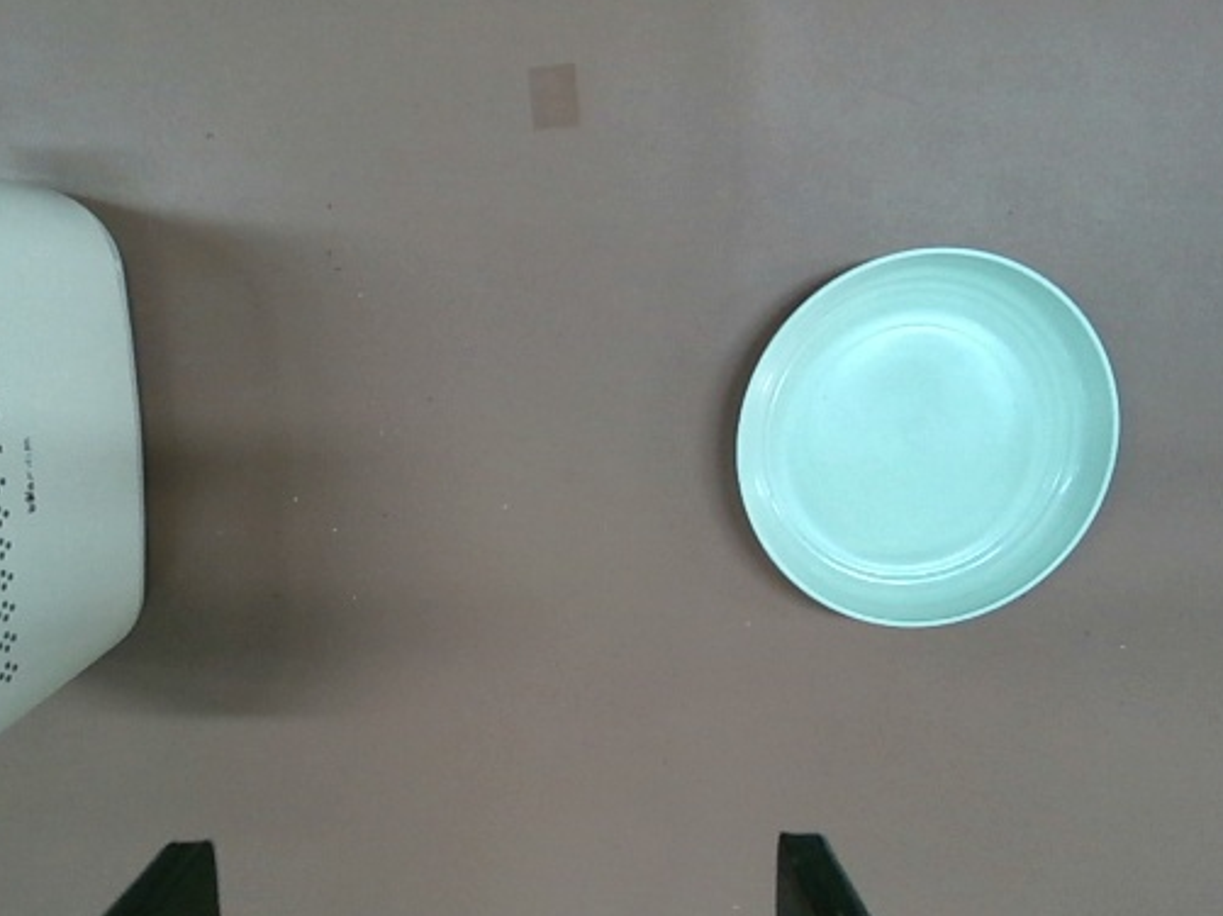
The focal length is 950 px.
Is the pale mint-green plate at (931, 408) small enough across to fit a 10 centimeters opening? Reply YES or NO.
NO
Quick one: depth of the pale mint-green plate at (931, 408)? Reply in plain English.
The pale mint-green plate at (931, 408) sits 501 millimeters from the camera.
